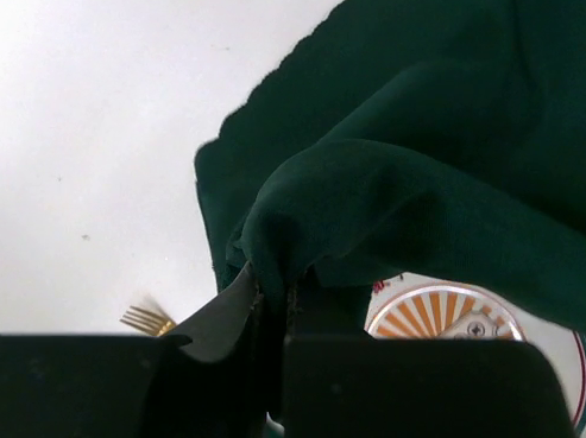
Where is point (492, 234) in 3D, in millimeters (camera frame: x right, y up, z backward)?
(89, -7, -205)

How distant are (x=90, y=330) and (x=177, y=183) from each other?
0.566 ft

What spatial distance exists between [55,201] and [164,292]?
0.434 ft

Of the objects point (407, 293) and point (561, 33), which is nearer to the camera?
point (561, 33)

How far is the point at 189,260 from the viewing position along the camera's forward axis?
40.5 centimetres

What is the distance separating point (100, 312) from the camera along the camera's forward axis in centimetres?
44.0

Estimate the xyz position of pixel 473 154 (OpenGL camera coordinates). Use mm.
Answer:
(114, 41, -290)

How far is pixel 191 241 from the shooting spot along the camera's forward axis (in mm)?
401

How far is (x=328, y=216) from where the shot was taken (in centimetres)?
14.2

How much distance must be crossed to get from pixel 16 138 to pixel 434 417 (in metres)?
0.48

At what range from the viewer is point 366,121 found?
279 millimetres

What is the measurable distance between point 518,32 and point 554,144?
0.07 meters

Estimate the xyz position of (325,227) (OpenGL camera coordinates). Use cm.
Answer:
(1.0, -0.2, -13.9)

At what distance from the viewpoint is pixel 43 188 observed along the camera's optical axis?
429 mm

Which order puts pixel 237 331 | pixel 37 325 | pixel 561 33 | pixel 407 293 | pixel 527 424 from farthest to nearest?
pixel 37 325 > pixel 407 293 > pixel 561 33 > pixel 237 331 > pixel 527 424

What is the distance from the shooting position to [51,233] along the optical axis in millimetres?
436

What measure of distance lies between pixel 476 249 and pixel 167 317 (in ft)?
0.98

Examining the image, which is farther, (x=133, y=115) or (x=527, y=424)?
(x=133, y=115)

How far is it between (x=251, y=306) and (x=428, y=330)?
300 mm

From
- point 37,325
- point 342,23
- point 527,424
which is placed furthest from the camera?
point 37,325

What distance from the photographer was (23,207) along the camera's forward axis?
1.438 ft

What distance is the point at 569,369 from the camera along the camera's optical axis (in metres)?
0.34

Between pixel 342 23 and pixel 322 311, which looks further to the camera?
pixel 342 23
